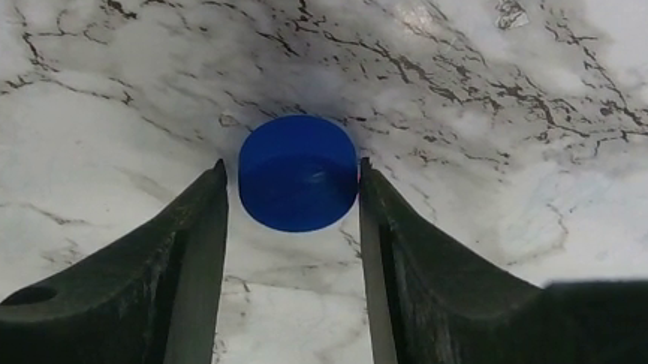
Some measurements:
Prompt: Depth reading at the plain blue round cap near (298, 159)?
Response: Around 13.9 cm.

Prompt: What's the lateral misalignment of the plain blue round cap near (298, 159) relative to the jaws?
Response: From here, 0.2 cm right.

